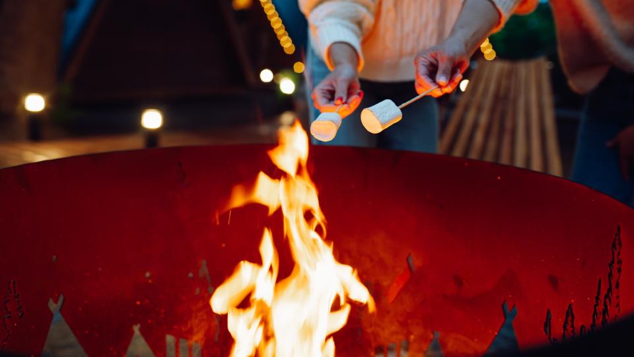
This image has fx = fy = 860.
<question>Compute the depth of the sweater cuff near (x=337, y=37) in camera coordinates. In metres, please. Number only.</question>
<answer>1.48</answer>
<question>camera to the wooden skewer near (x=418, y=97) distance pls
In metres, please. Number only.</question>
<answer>1.32</answer>
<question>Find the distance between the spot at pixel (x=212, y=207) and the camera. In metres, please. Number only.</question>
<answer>1.45</answer>
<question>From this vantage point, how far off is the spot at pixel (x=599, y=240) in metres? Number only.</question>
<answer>1.22</answer>
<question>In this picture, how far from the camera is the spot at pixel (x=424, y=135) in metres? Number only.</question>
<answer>1.67</answer>
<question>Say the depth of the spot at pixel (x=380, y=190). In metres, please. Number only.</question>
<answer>1.45</answer>
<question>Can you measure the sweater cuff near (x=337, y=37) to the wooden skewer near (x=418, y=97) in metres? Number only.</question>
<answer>0.23</answer>
